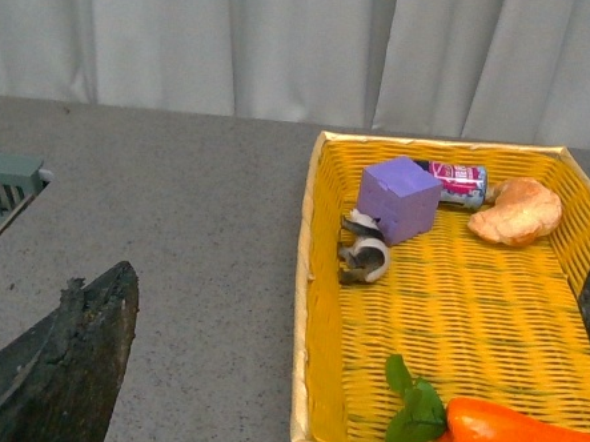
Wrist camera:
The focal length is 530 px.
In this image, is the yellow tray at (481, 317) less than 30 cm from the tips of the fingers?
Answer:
No
